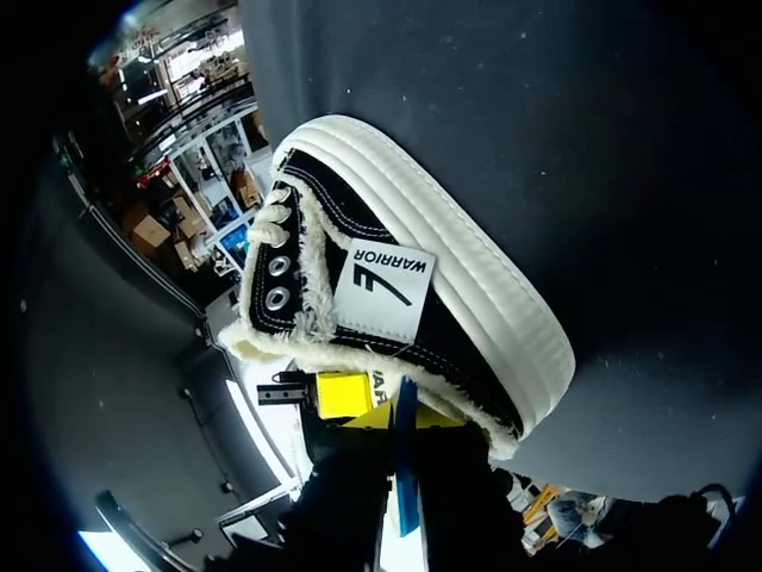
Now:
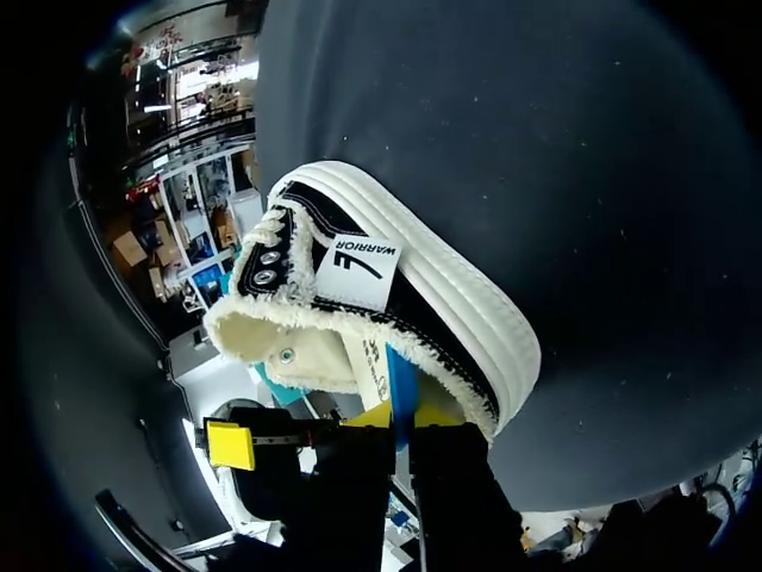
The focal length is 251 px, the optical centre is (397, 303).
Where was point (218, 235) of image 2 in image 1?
[241, 196]
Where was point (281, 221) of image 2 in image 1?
[286, 204]
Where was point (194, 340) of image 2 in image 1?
[230, 301]
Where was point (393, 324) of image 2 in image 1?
[424, 365]
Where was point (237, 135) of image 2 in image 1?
[243, 98]
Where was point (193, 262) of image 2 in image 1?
[219, 227]
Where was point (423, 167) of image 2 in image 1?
[454, 124]
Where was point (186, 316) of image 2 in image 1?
[219, 279]
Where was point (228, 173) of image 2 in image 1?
[240, 136]
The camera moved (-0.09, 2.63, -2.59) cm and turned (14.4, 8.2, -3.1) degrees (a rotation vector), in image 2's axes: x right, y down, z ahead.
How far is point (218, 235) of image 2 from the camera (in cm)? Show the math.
In image 1: (241, 196)
Lens distortion: too large to triangulate
Depth by eye: about 224.2 cm
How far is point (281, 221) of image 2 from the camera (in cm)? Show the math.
In image 1: (286, 204)
Lens distortion: too large to triangulate
Depth by eye: about 13.8 cm
